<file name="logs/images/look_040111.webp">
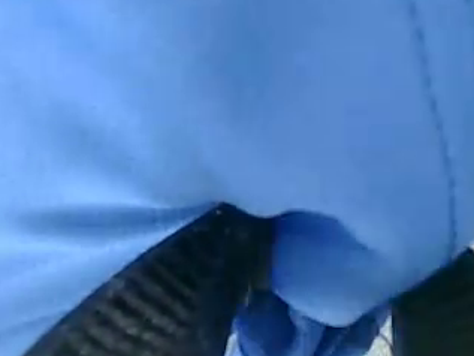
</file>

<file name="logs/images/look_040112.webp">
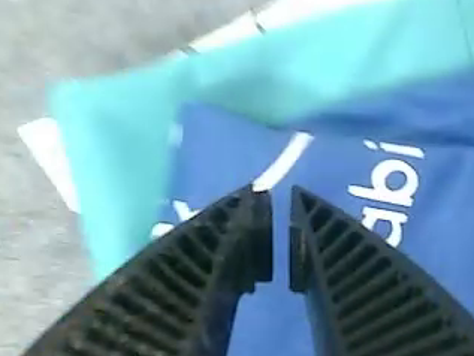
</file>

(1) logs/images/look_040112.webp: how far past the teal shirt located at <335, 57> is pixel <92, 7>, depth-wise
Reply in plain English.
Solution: 4 cm.
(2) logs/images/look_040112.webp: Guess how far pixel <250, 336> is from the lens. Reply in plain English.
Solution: Maybe 21 cm.
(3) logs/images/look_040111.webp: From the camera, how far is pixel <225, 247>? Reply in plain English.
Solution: That's 11 cm.
